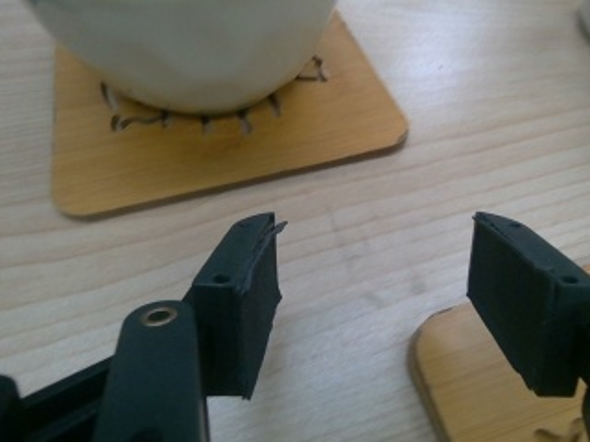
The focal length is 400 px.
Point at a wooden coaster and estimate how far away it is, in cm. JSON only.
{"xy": [137, 155], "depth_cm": 15.5}
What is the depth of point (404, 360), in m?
0.123
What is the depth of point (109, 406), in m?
0.050
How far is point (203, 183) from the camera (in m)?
0.151
